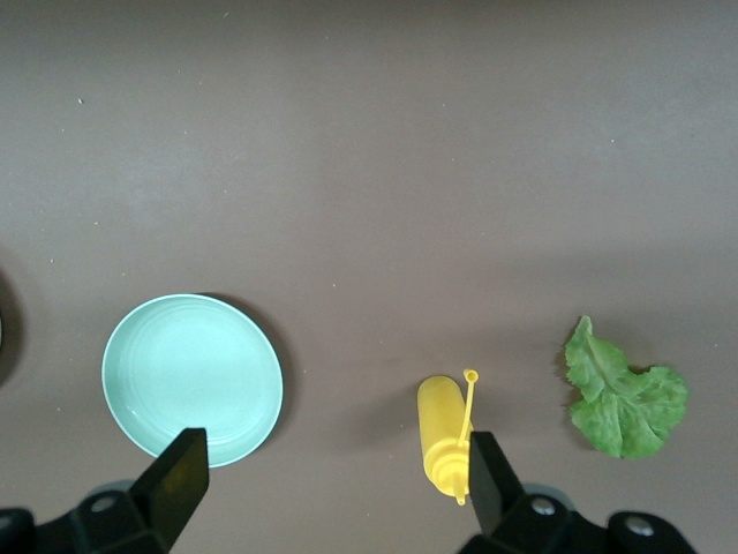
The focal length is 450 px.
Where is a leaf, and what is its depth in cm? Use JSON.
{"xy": [626, 412], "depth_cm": 47.0}
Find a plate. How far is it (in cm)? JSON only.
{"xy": [188, 362], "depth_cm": 49.3}
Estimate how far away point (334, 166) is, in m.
0.455
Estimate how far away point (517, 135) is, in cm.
44.1
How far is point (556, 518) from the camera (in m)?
0.100
